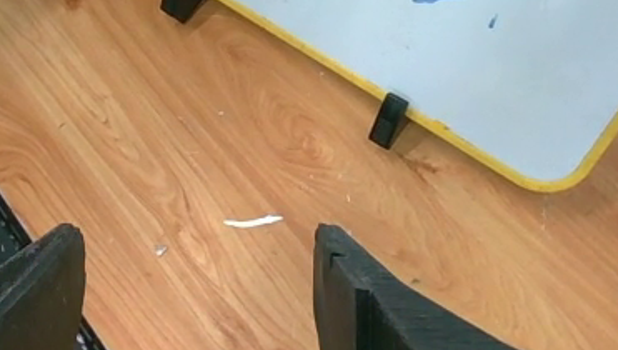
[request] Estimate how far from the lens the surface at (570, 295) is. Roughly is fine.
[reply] about 0.39 meters
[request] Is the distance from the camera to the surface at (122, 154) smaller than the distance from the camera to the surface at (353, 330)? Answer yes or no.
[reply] no
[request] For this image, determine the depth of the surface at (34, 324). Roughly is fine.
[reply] about 0.10 meters
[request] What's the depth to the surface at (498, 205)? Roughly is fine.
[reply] about 0.41 meters
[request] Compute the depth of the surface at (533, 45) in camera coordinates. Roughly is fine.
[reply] about 0.35 meters
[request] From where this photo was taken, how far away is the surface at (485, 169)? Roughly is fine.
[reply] about 0.42 meters
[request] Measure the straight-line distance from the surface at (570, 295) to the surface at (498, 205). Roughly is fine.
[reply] about 0.06 meters
